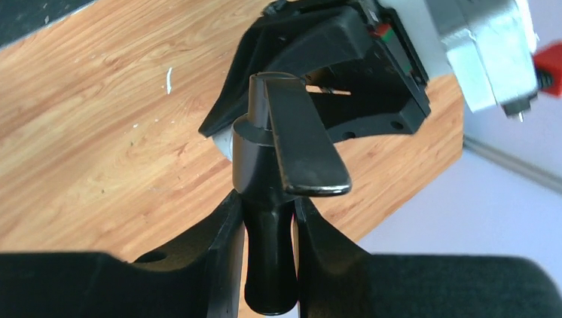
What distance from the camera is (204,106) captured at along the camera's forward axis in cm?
44.9

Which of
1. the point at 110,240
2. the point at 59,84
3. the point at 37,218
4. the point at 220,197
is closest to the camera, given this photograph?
the point at 59,84

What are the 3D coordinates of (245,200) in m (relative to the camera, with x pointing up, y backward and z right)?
(-0.015, -0.121, -0.013)

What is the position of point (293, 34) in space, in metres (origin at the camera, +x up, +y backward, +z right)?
(0.068, -0.176, 0.007)

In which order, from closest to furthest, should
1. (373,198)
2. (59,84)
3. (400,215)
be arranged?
(59,84) < (373,198) < (400,215)

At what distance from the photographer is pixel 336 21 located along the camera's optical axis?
14.1 cm

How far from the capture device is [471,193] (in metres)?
0.808

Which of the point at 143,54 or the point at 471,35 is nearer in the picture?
the point at 471,35

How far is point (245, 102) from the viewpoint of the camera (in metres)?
0.192

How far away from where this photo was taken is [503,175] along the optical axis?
0.808m

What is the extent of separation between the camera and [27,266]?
3.4 centimetres

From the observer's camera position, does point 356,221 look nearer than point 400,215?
Yes

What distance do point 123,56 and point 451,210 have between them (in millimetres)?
778

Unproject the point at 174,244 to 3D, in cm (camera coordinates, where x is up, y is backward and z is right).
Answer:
(-2.2, -8.5, -2.8)

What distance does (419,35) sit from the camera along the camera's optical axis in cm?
15.2

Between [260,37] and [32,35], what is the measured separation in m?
0.271

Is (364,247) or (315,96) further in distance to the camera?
(364,247)

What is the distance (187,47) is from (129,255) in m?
0.325

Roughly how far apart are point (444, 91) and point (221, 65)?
0.529 metres

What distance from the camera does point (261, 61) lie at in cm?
19.5

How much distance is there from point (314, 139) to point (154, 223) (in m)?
0.466

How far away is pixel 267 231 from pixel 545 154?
0.859 m

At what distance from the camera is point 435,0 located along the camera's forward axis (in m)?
0.124
